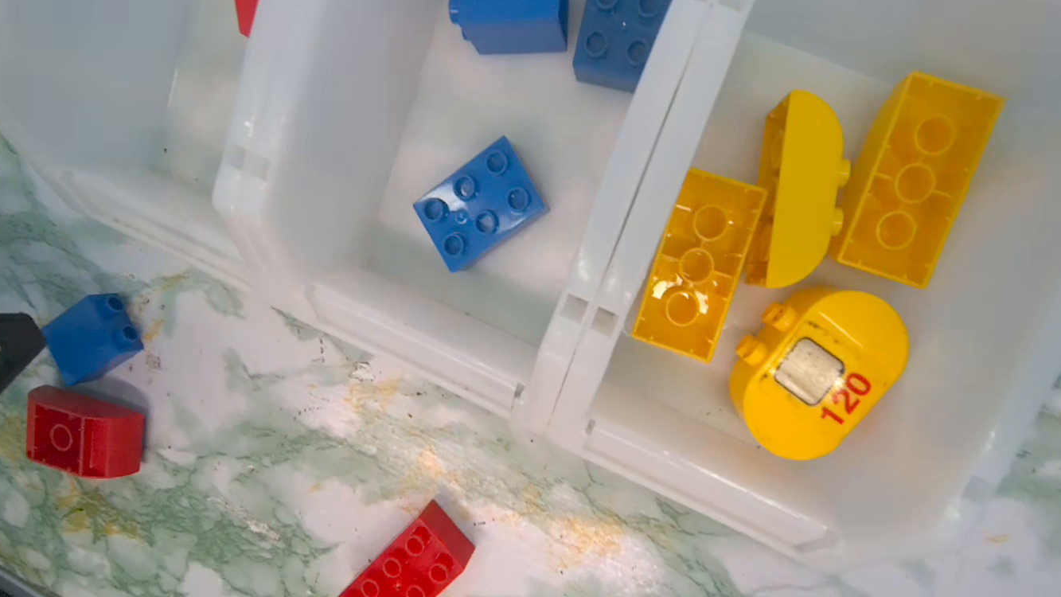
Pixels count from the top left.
How broad is the blue brick at (482, 204)? -> Approximately 3.3cm
From the image, estimate how long the blue brick at (482, 204) really is. -> Approximately 4.8cm
Tell me which of the small red block at (84, 439) and the blue brick at (482, 204) sits nearer to the lens. -> The blue brick
Depth reading at the blue lego at (509, 8)? -> Approximately 19.7cm
